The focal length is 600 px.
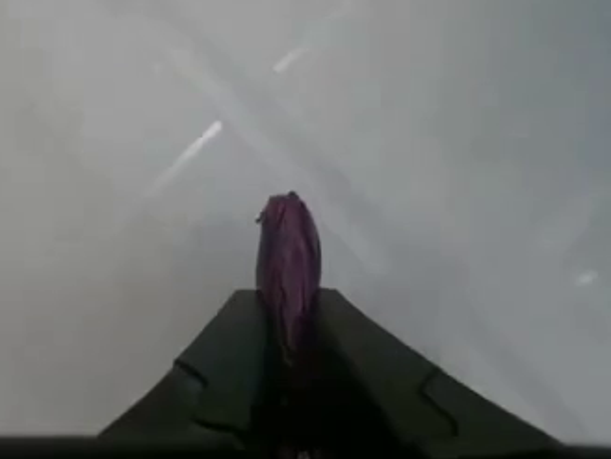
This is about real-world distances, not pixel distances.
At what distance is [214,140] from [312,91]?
0.097 feet

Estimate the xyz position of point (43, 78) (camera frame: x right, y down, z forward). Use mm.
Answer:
(-70, -40, 153)

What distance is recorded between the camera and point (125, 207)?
0.506 ft

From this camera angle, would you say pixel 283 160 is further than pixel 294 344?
Yes

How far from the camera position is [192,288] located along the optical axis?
0.510 ft

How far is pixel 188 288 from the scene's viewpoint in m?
0.155

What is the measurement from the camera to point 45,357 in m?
0.149

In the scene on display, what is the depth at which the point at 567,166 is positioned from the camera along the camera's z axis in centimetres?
17.2

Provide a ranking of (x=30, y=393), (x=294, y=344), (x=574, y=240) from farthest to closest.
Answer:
(x=574, y=240)
(x=30, y=393)
(x=294, y=344)

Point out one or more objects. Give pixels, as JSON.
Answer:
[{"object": "small purple eggplant", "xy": [290, 270]}]

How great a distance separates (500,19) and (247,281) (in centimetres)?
10.0

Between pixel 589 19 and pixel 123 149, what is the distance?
0.439 ft

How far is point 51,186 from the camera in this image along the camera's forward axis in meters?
0.152

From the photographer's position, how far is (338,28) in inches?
6.49

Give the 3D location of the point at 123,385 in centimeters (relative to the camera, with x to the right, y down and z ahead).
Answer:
(-4.7, 4.0, 15.2)

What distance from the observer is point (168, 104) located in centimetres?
15.7

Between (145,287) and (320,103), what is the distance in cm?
6.8
